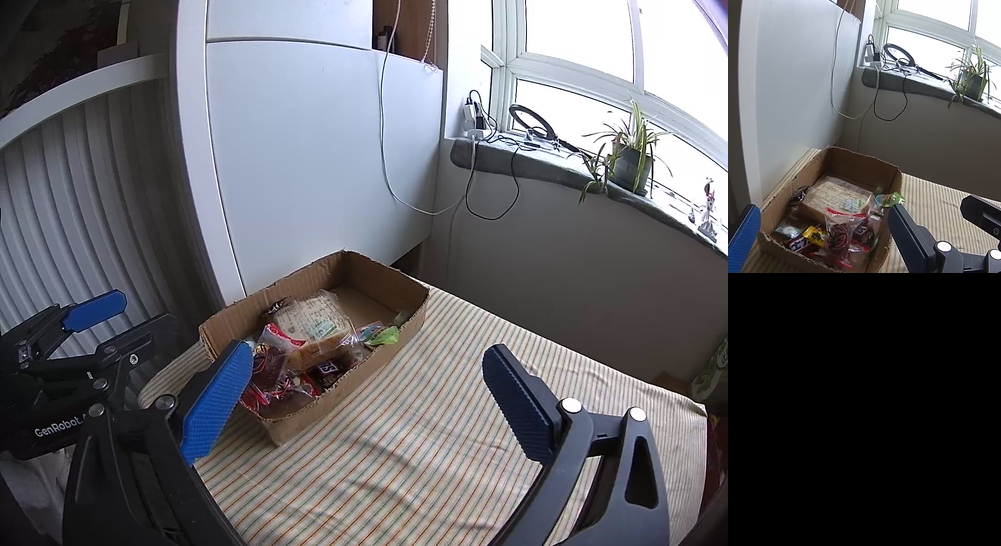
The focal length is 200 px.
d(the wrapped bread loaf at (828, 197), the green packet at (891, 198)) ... 104 millimeters
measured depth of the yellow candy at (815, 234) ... 247 millimeters
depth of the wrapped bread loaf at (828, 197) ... 303 millimeters
